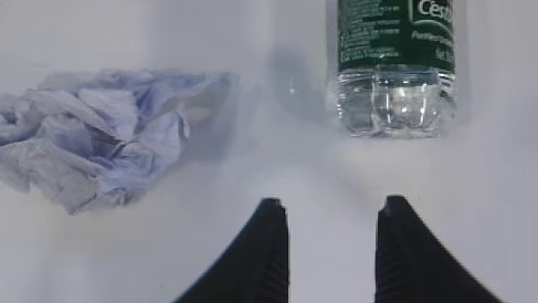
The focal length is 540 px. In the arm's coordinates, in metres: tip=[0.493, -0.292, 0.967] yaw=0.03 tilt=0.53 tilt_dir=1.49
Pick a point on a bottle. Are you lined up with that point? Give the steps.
Bottle: at (399, 10)
Going straight down, the gripper lands at: (303, 179)
Gap right in the picture ≈ 0.043 m
Gap up in the picture ≈ 0.081 m
Picture right, in the arm's axes = (cos(yaw), sin(yaw)) = (cos(0.03), sin(0.03)) = (1.000, 0.030)
Picture up, in the arm's axes = (-sin(yaw), cos(yaw)) = (-0.030, 1.000)
Move = gap right × picture right + gap up × picture up = 0.043 × (1.000, 0.030) + 0.081 × (-0.030, 1.000) = (0.041, 0.082) m
New position = tip + move = (0.493, -0.292) + (0.041, 0.082) = (0.534, -0.210) m
Length of the move = √(0.041² + 0.082²) = 0.092 m
Lined up (within 0.02 m)? 0.092 ≥ 0.02, so no
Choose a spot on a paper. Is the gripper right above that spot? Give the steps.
Paper: at (85, 133)
Going straight down, the gripper lands at: (303, 179)
Gap right in the picture ≈ -0.104 m
Gap up in the picture ≈ 0.024 m
Picture right, in the arm's axes = (cos(yaw), sin(yaw)) = (cos(0.03), sin(0.03)) = (1.000, 0.030)
Picture up, in the arm's axes = (-sin(yaw), cos(yaw)) = (-0.030, 1.000)
Move = gap right × picture right + gap up × picture up = -0.104 × (1.000, 0.030) + 0.024 × (-0.030, 1.000) = (-0.105, 0.021) m
New position = tip + move = (0.493, -0.292) + (-0.105, 0.021) = (0.388, -0.271) m
Length of the move = √((-0.105)² + 0.021²) = 0.107 m
Lined up (within 0.02 m)? 0.107 ≥ 0.02, so no
